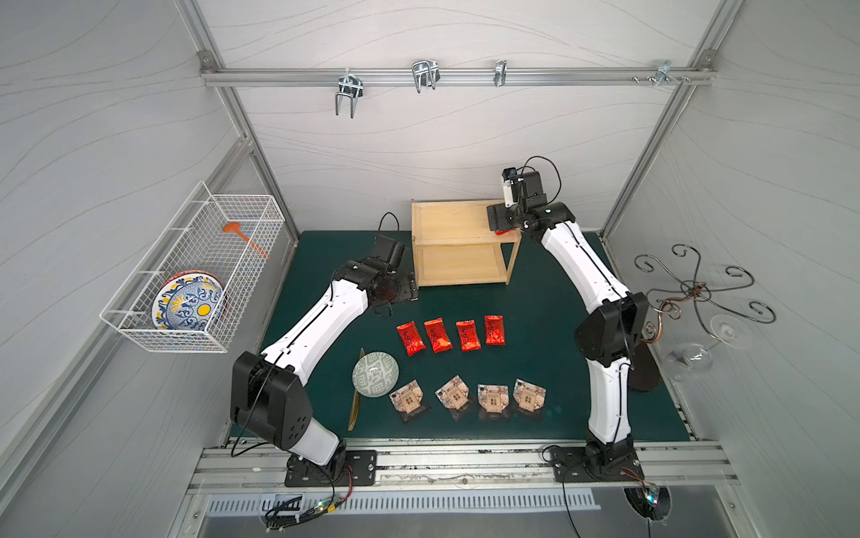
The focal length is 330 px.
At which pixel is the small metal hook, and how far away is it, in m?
(500, 77), 0.796 m
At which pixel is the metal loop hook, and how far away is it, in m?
(426, 70), 0.779 m
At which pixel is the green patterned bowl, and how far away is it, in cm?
(375, 375), 88.3 cm
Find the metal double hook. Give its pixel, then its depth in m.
(350, 84), 0.799 m
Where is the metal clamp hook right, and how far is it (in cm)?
(664, 74), 78.0 cm
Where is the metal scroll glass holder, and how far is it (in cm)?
(684, 264), 72.9 cm
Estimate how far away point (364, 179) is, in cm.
108.2
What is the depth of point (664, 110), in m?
0.91
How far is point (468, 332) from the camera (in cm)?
94.7
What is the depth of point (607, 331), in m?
0.54
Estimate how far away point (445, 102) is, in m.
0.91
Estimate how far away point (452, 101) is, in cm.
89.3
